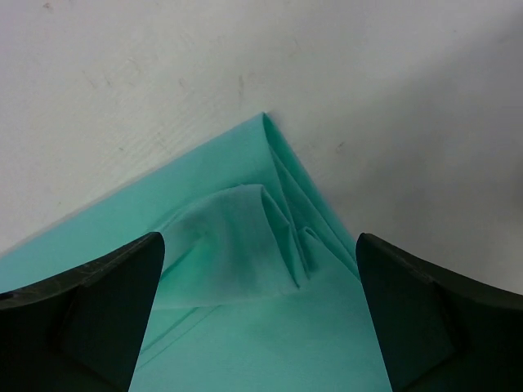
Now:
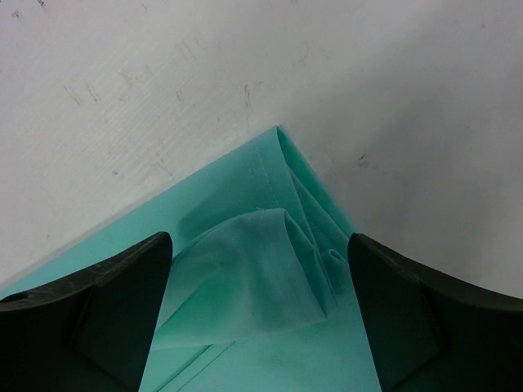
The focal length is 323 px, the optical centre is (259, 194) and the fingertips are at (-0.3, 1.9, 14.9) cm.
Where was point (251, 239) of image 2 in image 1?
[232, 212]
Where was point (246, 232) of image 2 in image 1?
[228, 206]
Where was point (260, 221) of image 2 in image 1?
[240, 196]
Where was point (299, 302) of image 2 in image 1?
[273, 273]
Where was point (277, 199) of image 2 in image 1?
[258, 177]
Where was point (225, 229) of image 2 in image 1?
[210, 202]
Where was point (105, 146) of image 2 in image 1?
[113, 125]
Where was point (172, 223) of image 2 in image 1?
[166, 197]
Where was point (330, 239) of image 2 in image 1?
[306, 218]
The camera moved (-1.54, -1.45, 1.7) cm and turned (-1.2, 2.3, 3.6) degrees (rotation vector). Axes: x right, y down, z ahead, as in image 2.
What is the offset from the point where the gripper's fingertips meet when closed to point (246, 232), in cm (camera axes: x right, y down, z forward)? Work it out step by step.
In image 1: (228, 206)
Lens distortion: small
Without the rotation = (228, 206) rotated by (1.2, -2.3, -3.6) degrees = (215, 202)
Shift in x = 215 − 246 = -31 px
Pixels from centre = 215 − 259 = -44 px
Depth = (focal length × move right − pixels from centre × move ahead) ÷ shift = (323 × (-1.54) − (-44) × 1.7) ÷ (-31) = (-497.42 − (-74.8)) ÷ (-31) = -422.62 ÷ (-31) = 13.6 cm
Right of the camera = (x − centre x) × depth ÷ focal length = (246 − 259) × 13.6 ÷ 323 = -0.5 cm
Down from the camera = (y − centre y) × depth ÷ focal length = (232 − 194) × 13.6 ÷ 323 = 1.6 cm
Offset = (right, down, depth) − fingertips = (-0.5, 1.6, 13.6) − (-0.3, 1.9, 14.9) = (-0.2, -0.3, -1.3) cm
Would the fingertips close on that exact spot? maybe
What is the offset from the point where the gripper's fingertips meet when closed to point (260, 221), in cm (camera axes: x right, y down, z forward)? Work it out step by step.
In image 1: (240, 196)
Lens distortion: small
Without the rotation = (240, 196) rotated by (1.2, -2.3, -3.6) degrees = (227, 191)
Shift in x = 227 − 260 = -33 px
Pixels from centre = 227 − 259 = -32 px
Depth = (focal length × move right − pixels from centre × move ahead) ÷ shift = (323 × (-1.54) − (-32) × 1.7) ÷ (-33) = (-497.42 − (-54.4)) ÷ (-33) = -443.02 ÷ (-33) = 13.4 cm
Right of the camera = (x − centre x) × depth ÷ focal length = (260 − 259) × 13.4 ÷ 323 = 0.0 cm
Down from the camera = (y − centre y) × depth ÷ focal length = (221 − 194) × 13.4 ÷ 323 = 1.1 cm
Offset = (right, down, depth) − fingertips = (0.0, 1.1, 13.4) − (-0.3, 1.9, 14.9) = (0.3, -0.8, -1.5) cm
Would the fingertips close on that exact spot? maybe
